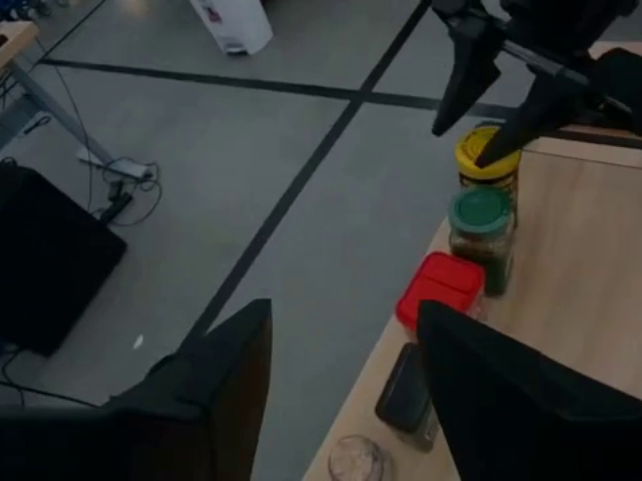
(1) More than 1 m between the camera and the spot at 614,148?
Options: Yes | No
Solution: No
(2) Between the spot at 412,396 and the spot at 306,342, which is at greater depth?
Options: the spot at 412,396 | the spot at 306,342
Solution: the spot at 306,342
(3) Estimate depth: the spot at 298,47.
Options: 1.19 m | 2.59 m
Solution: 2.59 m
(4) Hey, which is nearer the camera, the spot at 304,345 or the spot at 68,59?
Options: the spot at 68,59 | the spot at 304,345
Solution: the spot at 304,345
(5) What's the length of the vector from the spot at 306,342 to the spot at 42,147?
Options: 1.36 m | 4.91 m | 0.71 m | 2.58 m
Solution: 2.58 m
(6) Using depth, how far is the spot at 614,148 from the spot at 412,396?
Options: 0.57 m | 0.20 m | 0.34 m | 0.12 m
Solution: 0.34 m
